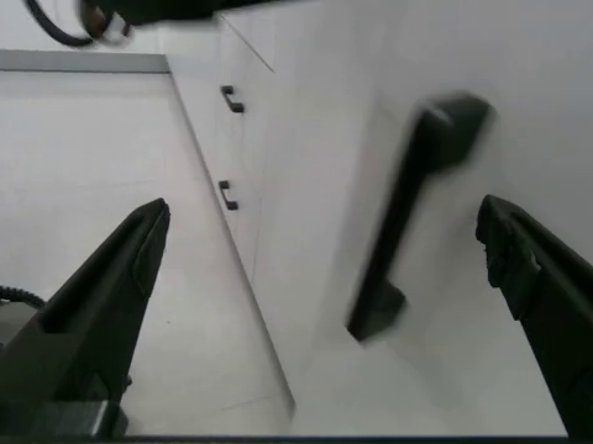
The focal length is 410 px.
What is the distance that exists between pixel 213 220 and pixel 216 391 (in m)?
0.49

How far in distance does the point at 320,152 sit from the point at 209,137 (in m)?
0.72

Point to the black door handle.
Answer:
(400, 222)

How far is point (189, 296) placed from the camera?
2.975 feet

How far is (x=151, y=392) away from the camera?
0.73m

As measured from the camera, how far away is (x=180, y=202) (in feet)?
3.80

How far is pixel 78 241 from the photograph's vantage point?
101.6cm

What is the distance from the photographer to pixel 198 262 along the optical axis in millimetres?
990

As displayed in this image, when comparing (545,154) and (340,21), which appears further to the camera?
(340,21)

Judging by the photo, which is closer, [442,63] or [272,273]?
[442,63]

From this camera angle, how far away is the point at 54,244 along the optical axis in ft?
3.29

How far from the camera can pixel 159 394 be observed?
73.4 centimetres

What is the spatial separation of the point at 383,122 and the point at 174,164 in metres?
1.11

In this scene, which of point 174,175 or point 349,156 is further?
point 174,175

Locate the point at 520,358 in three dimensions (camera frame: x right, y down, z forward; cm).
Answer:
(11.3, 6.9, 20.1)

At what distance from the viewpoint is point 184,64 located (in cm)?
133.6

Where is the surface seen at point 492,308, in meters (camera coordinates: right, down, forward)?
(0.104, 0.047, 0.214)

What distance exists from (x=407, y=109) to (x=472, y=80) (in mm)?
61
